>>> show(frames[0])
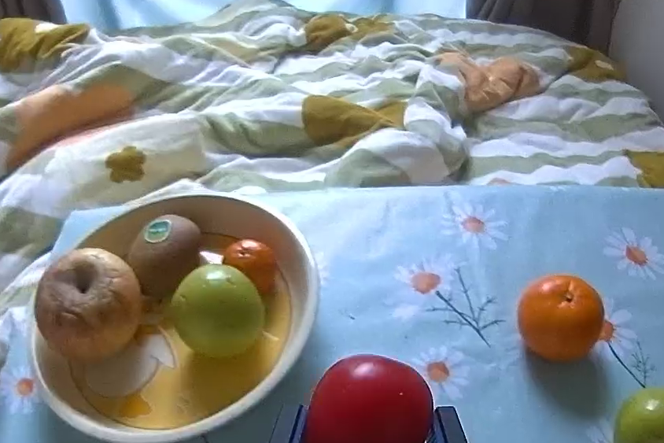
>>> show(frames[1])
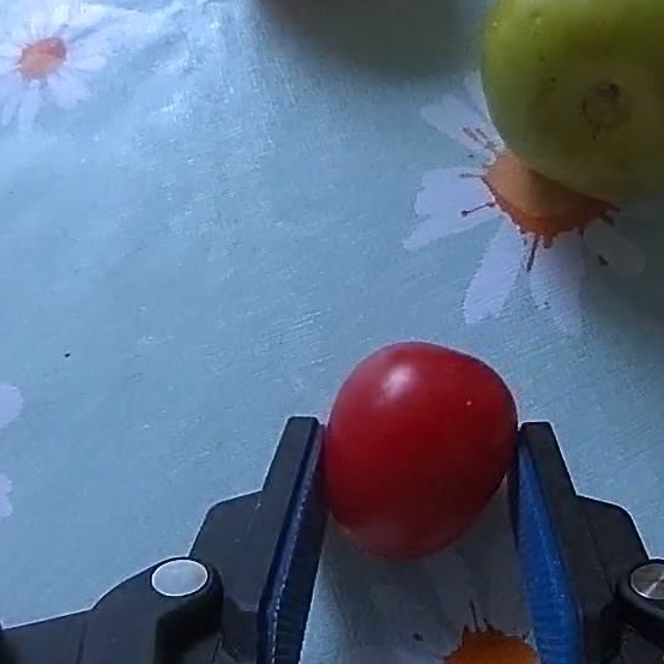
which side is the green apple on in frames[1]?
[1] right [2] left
1
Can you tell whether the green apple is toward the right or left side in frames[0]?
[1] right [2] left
2
